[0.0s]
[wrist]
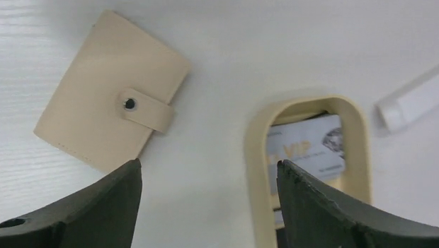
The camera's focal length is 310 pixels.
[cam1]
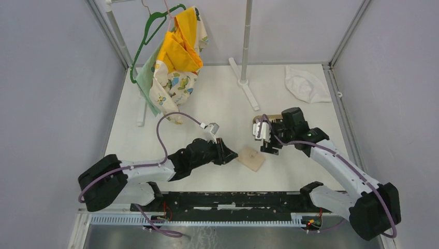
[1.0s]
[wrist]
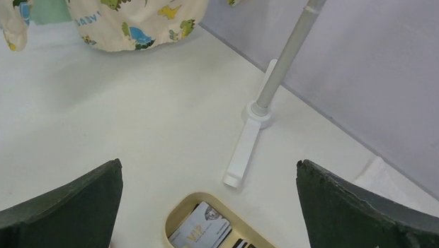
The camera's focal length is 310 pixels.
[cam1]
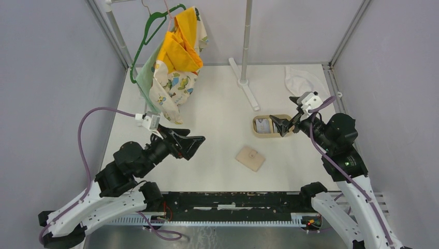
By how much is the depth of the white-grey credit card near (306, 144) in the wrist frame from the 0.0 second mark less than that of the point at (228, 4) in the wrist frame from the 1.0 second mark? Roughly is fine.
0.47 m
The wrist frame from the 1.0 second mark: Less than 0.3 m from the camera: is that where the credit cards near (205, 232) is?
No
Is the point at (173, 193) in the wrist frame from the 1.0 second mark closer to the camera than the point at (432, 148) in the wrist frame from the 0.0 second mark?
No
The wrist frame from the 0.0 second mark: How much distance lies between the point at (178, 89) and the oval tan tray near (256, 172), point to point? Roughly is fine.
Roughly 0.09 m
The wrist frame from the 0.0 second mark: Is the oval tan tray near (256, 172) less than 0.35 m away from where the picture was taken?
Yes
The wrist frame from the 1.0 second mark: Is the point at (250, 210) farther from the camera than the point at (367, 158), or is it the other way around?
The point at (367, 158)
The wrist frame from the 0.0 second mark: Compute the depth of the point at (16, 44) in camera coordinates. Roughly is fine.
Roughly 0.22 m
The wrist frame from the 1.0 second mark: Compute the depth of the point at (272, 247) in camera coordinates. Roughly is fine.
Roughly 0.44 m
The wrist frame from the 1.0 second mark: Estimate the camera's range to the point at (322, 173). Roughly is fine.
Roughly 0.12 m
